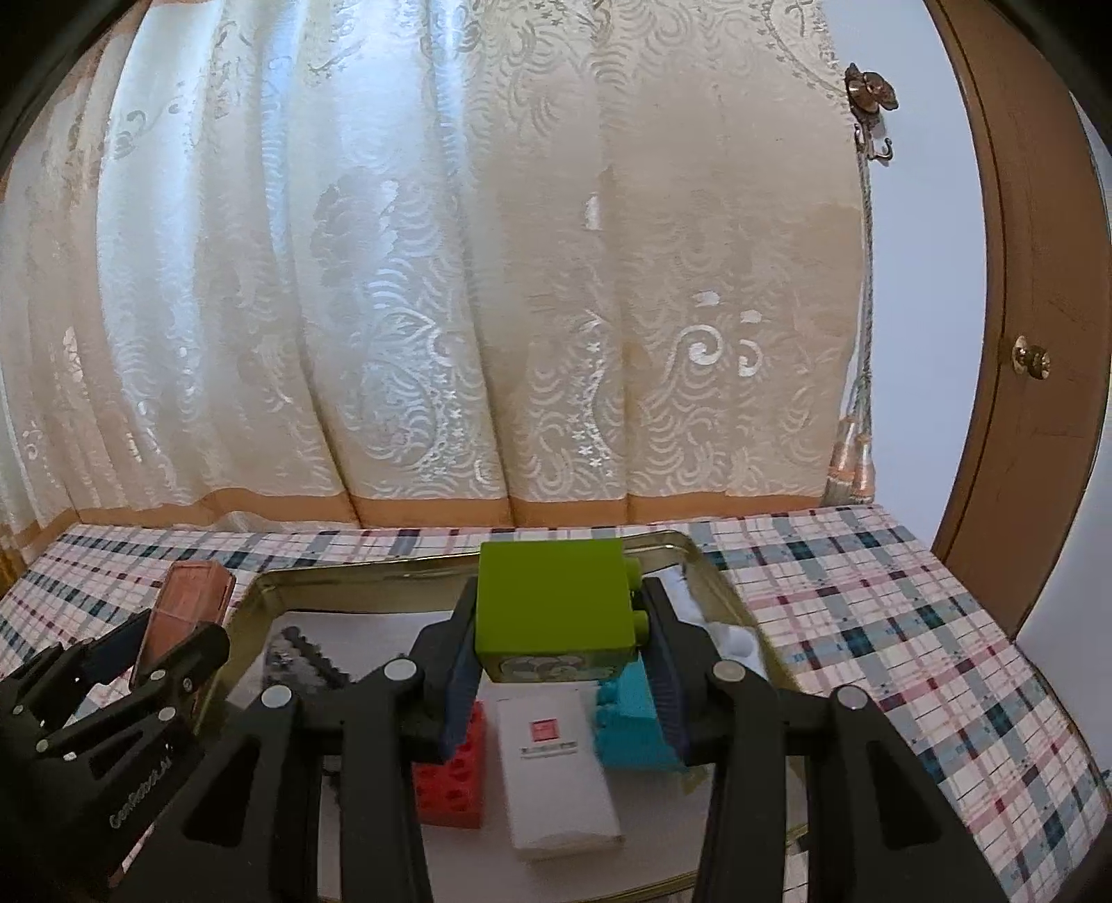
<question>Does the lime-green block stretch wider than 80 mm? Write 1 for yes and 0 for no.</question>
<answer>0</answer>
<question>Which is nearer to us in this shot, the orange hem or the lime-green block?</question>
<answer>The lime-green block is closest.</answer>
<question>Which one is closer to the lens, the red studded brick located at column 452, row 781 or the plaid cloth, in this image?</question>
<answer>That's the red studded brick.</answer>
<question>Tell me the distance between the camera and the turquoise studded brick located at column 629, row 723.</question>
<answer>Depth: 142 mm.</answer>
<question>If I drew a straight line from the orange hem located at column 434, row 513 to the plaid cloth located at column 868, row 612, how long would it be?</question>
<answer>Around 360 mm.</answer>
